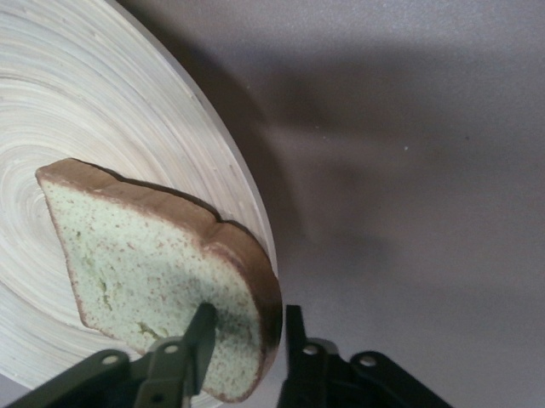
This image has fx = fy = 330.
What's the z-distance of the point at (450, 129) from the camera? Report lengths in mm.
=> about 142 mm
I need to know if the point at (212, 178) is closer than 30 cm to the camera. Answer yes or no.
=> yes
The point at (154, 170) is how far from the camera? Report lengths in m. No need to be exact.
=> about 0.16 m
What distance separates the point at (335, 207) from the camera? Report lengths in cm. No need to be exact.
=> about 17 cm
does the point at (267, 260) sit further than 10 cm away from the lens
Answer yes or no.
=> yes
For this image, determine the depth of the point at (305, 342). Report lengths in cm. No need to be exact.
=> about 12 cm
